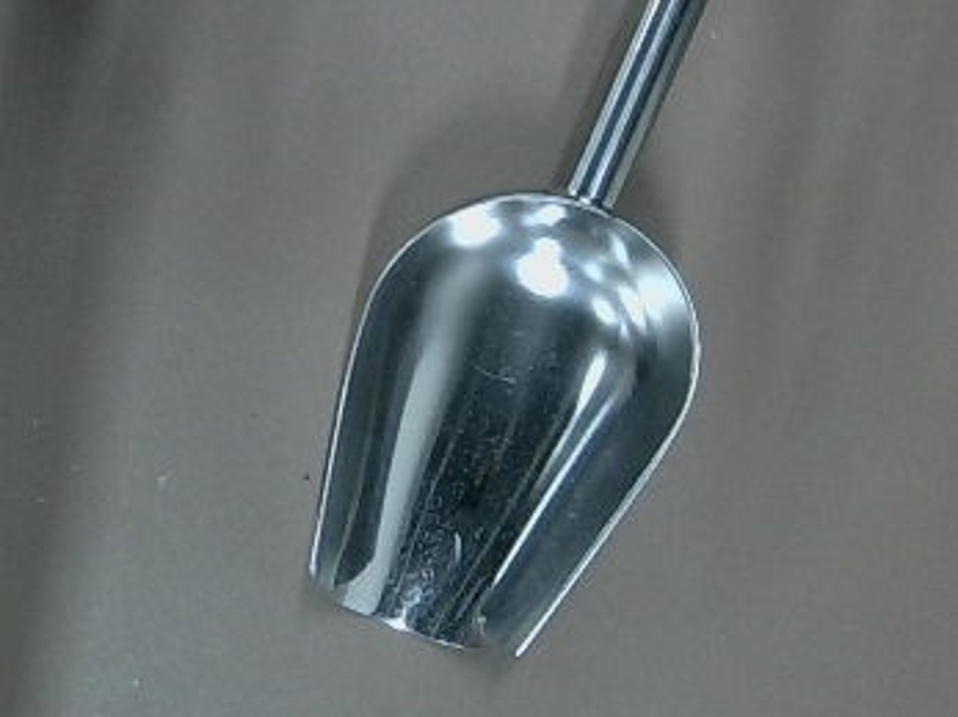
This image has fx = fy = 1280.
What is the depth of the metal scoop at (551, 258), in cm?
36.4
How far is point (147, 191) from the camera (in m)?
0.401
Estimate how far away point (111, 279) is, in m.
0.400
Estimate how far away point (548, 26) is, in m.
0.406
